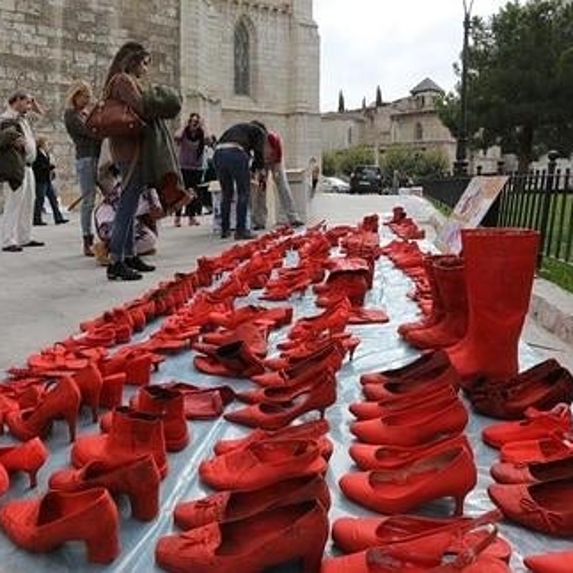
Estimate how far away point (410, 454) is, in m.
1.92
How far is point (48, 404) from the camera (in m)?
2.19
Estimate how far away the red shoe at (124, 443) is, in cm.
195.0
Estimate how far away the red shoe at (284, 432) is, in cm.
201.2
